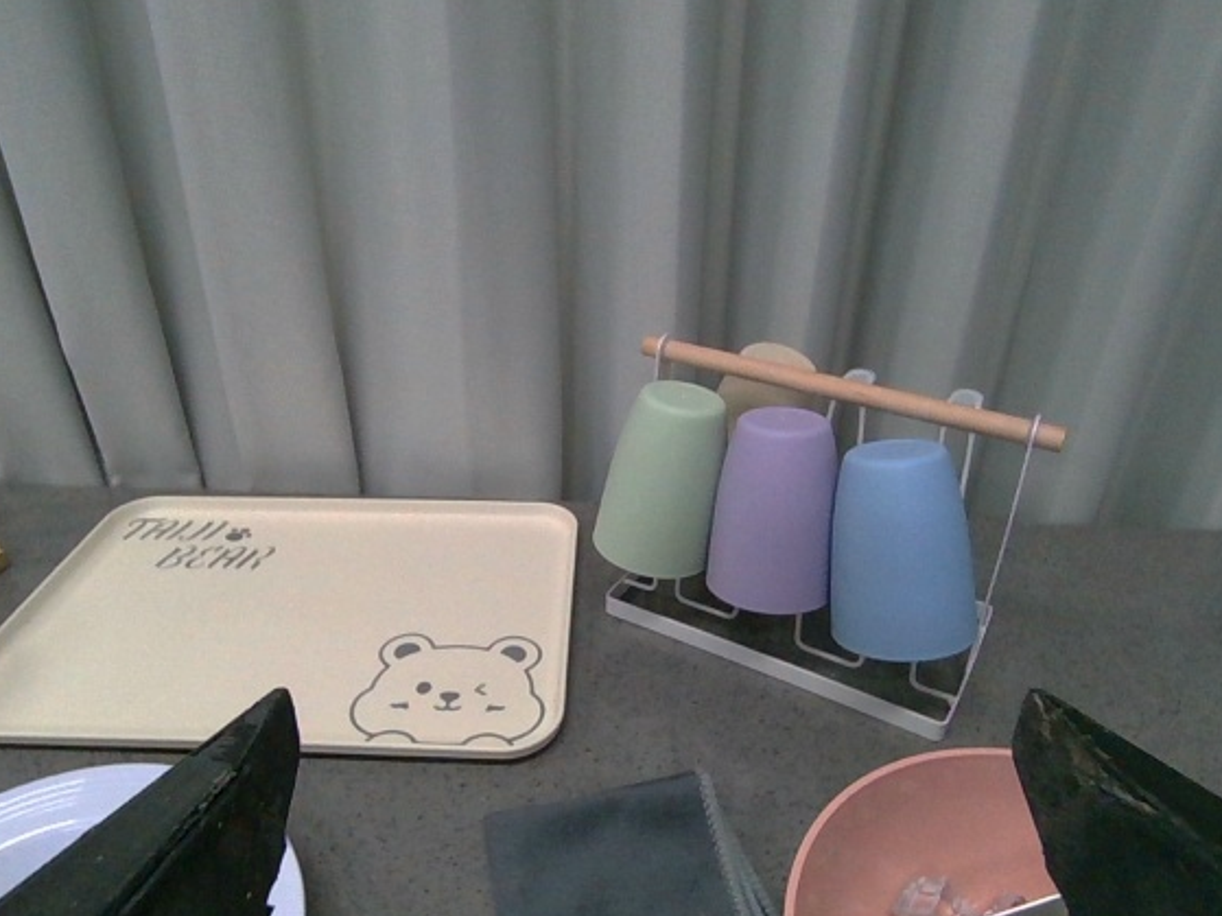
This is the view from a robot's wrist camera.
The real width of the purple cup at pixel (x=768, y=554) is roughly 2.6 inches.
